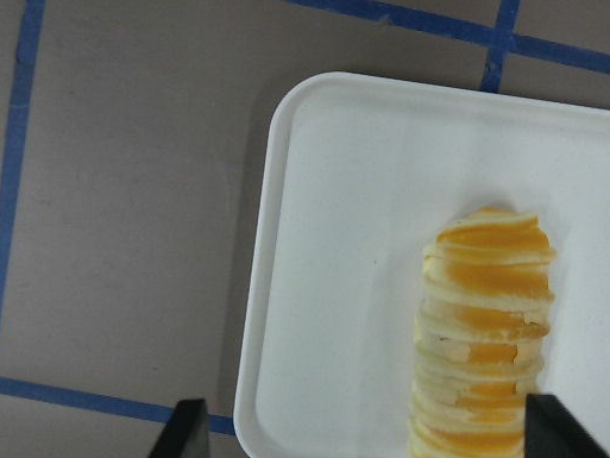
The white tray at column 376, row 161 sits 6.2in from the gripper's fingertips.
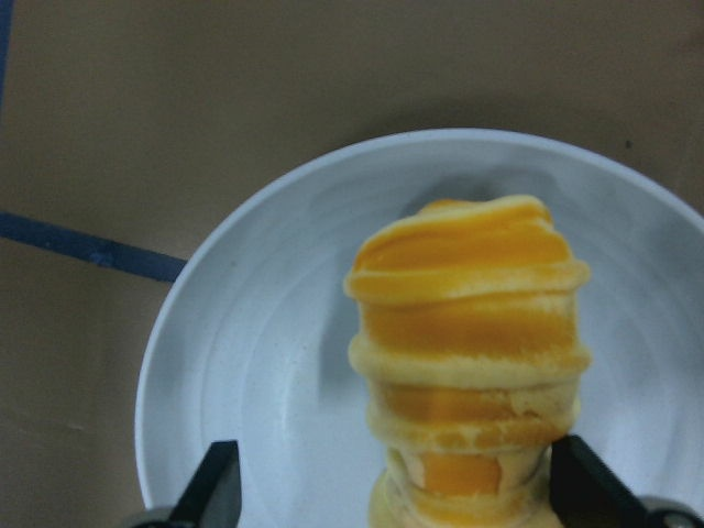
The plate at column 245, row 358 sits 2.3in from the gripper's fingertips.
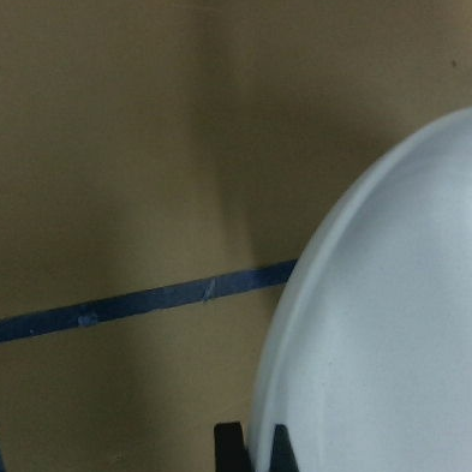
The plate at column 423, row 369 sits 3.5in from the gripper's fingertips.
